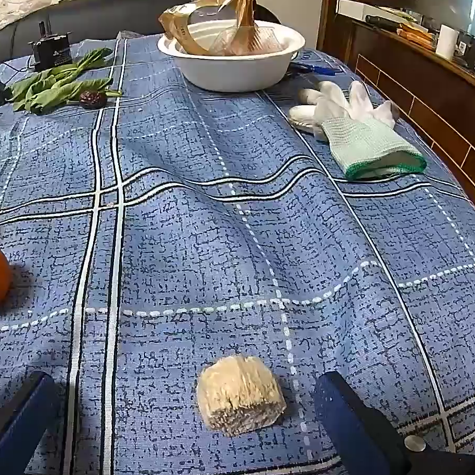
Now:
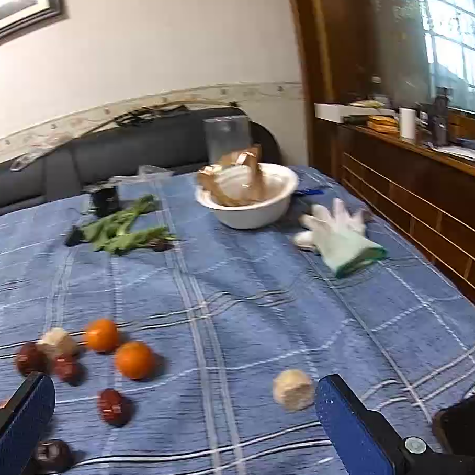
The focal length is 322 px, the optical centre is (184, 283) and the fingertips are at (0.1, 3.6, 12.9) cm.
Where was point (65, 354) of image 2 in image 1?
out of view
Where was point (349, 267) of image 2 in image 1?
[368, 170]
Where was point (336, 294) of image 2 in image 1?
[346, 206]
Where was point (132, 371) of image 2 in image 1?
out of view
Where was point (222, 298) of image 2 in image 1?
[152, 177]
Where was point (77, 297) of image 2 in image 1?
out of view
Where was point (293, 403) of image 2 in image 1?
[231, 427]
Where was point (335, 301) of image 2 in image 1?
[344, 216]
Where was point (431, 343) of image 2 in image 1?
out of view
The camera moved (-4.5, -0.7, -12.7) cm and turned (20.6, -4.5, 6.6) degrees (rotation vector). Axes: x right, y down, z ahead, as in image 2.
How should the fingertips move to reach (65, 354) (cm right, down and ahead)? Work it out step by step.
In image 1: out of view, so can't triangulate
Depth by eye ≈ 26.9 cm
Right of the camera ≈ -10.6 cm
Down from the camera ≈ 6.4 cm
Offset = (right, down, depth) - fingertips = (-10.6, 6.4, 26.9) - (0.1, 3.6, 12.9) = (-10.7, 2.8, 14.0) cm
Between the fingers? no
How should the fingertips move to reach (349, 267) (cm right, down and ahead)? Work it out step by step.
In image 1: (368, 170)
Lens distortion: large, but it has little effect on this depth
Corrected for the turn = (368, 170) rotated by (-20.6, 4.5, -6.6) degrees = (381, 267)
Shift in x = 381 - 349 = 32 px
Pixels from centre = 381 - 184 = 197 px
Depth = (focal length × move right - pixels from centre × move ahead) / shift = (322 × (-4.5) - 197 × (-12.7)) / 32 = (-1449 - (-2501.9)) / 32 = 1052.9 / 32 = 32.9 cm
Right of the camera ≈ 18.7 cm
Down from the camera ≈ -1.7 cm
Offset = (right, down, depth) - fingertips = (18.7, -1.7, 32.9) - (0.1, 3.6, 12.9) = (18.6, -5.3, 20.0) cm
Between the fingers? no
